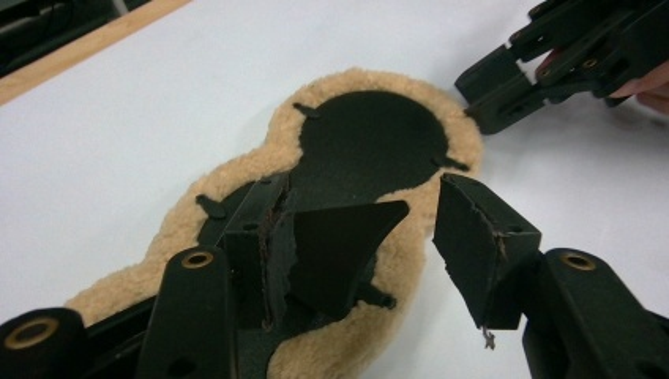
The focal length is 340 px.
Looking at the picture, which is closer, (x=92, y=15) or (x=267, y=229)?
(x=267, y=229)

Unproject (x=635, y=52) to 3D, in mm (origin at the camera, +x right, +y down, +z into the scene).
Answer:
(143, -65, 162)

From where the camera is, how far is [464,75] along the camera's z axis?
243 mm

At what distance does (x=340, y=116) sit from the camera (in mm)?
220

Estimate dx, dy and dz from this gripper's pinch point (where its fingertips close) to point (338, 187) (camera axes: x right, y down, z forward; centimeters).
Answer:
(-0.8, -0.3, 7.5)

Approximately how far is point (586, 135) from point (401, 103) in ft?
0.445

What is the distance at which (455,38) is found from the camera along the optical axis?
0.319 metres

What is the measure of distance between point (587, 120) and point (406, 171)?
161 millimetres

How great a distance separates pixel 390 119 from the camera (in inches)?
8.54

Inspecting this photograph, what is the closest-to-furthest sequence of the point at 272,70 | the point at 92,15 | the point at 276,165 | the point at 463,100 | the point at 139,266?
the point at 139,266 → the point at 276,165 → the point at 463,100 → the point at 272,70 → the point at 92,15

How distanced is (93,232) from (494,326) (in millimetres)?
224

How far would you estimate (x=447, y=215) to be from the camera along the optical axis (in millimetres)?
97

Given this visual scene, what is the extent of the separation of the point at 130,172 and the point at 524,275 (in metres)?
0.244

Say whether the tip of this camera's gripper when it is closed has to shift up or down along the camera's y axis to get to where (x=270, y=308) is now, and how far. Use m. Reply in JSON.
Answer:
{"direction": "down", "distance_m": 0.026}

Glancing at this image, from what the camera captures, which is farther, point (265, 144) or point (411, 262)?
point (265, 144)

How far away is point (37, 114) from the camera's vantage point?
0.903 ft

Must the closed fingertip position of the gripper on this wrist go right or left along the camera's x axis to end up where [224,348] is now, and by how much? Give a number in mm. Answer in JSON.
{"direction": "left", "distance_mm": 26}

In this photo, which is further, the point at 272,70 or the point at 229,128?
the point at 272,70

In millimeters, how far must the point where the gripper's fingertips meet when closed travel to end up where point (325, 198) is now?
73

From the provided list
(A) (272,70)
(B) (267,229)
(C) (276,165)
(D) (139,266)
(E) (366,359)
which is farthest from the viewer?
(A) (272,70)

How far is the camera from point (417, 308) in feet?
0.567

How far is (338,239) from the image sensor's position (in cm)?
11.0

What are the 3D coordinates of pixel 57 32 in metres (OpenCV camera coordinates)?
(-1.158, -0.659, 1.421)

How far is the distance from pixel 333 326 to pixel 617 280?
102mm

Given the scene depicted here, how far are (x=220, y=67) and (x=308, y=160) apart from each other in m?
0.164

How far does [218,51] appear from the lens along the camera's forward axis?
1.046 feet

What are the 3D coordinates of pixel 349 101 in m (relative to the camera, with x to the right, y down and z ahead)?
(0.010, -0.059, 0.228)
